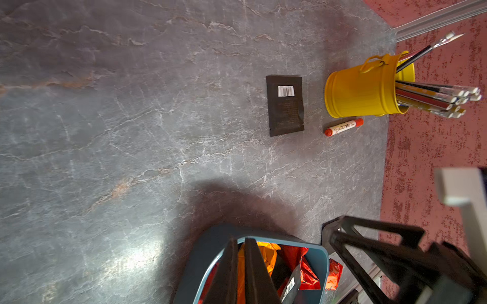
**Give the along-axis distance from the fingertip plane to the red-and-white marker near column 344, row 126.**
approx. 29.8 centimeters

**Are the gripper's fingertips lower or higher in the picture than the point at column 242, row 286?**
higher

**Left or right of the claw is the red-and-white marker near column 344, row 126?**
right

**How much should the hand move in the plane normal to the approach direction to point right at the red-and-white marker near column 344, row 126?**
22.8 centimeters right, 3.8 centimeters down

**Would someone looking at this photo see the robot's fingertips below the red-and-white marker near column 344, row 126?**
yes

